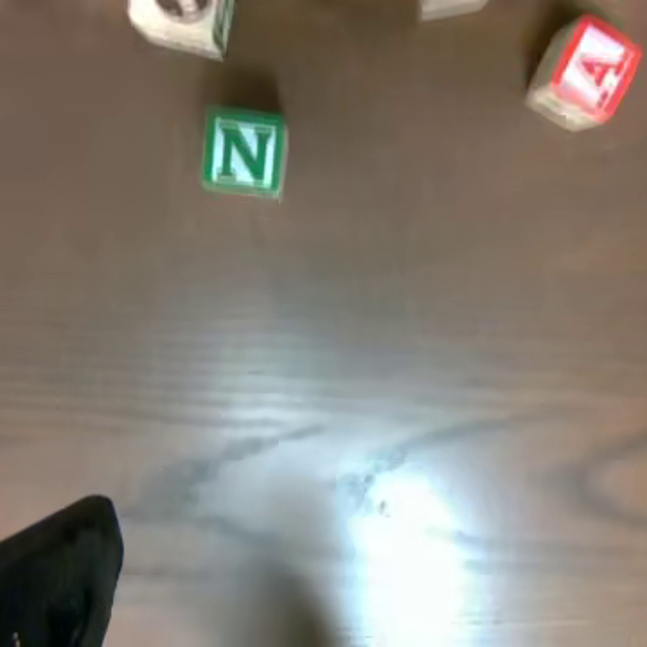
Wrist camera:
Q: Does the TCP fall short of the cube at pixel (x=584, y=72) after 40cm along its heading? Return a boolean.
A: false
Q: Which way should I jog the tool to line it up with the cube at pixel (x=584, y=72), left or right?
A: right
